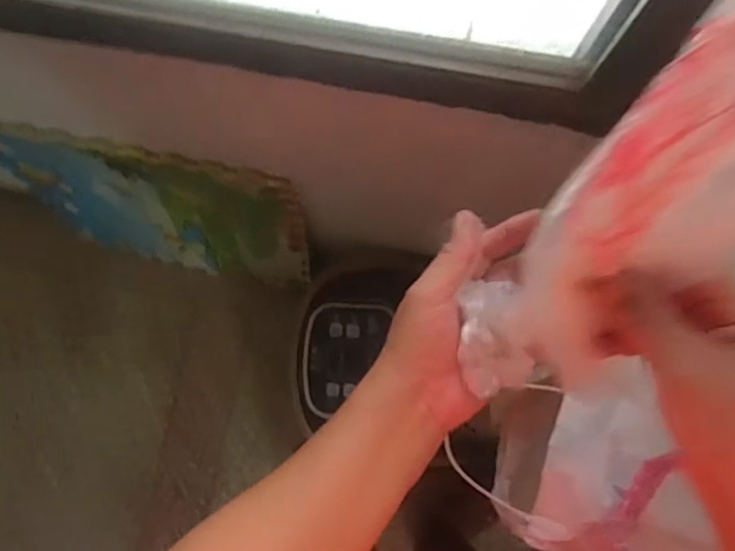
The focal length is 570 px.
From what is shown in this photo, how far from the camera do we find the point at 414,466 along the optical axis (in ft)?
1.138

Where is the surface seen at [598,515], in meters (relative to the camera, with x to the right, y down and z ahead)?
(0.167, 0.175, 0.419)

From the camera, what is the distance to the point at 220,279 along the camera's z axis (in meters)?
1.230

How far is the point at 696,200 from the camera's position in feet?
0.792

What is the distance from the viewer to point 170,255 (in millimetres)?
1247

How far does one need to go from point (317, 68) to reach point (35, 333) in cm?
108.6

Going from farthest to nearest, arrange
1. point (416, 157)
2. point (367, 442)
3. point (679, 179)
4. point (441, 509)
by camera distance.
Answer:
point (441, 509) > point (416, 157) > point (367, 442) > point (679, 179)

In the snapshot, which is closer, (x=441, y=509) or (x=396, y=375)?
(x=396, y=375)

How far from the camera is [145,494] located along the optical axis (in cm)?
117.9

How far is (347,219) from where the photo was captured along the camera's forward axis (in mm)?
868

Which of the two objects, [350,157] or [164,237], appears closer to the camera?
[350,157]

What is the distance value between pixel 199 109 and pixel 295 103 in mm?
126

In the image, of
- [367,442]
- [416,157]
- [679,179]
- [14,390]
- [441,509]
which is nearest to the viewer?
[679,179]

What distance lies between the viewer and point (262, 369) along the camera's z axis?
122.2 centimetres

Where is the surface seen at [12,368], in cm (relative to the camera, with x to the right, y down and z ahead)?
(-80.4, 20.8, 122.9)

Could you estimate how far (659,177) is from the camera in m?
0.241

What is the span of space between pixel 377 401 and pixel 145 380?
1.049 meters

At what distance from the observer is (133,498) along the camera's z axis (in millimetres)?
1175

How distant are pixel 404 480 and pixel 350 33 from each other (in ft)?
1.077

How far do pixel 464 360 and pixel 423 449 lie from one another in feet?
0.200

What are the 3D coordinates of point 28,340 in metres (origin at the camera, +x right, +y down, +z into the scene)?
(-0.779, 0.148, 1.254)

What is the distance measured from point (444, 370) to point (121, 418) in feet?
3.565

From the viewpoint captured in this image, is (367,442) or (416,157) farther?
(416,157)
